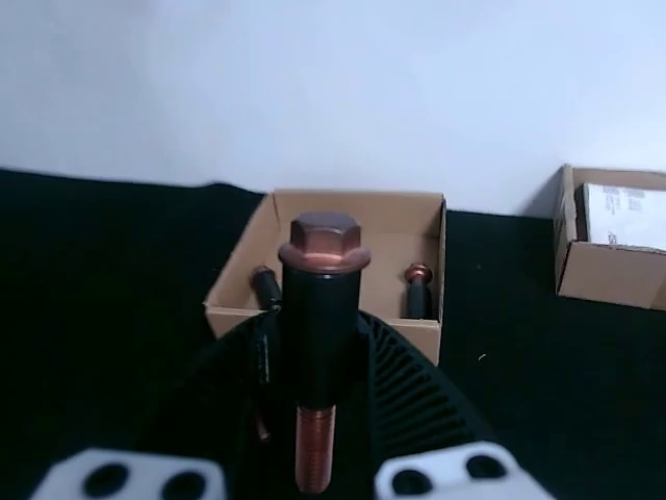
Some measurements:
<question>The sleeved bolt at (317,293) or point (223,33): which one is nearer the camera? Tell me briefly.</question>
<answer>The closer one is the sleeved bolt at (317,293).</answer>
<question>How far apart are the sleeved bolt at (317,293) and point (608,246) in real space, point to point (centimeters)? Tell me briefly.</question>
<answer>About 26.6 cm apart.</answer>
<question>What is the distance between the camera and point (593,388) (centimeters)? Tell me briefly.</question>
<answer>27.6 cm.</answer>
